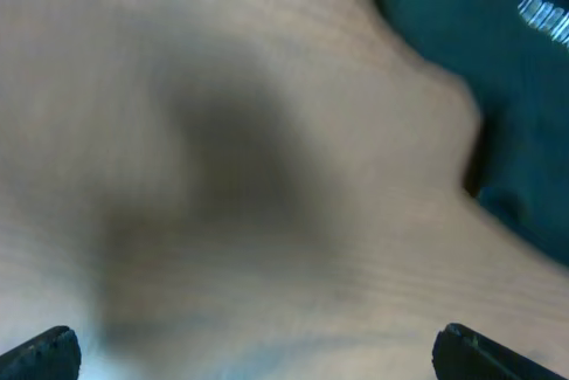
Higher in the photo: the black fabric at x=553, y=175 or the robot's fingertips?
The black fabric at x=553, y=175.
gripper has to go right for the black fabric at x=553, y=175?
Yes.
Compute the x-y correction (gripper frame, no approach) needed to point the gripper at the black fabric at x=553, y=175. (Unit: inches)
8.7 to the right, 1.1 down
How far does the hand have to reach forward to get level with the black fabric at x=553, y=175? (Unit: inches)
7.7
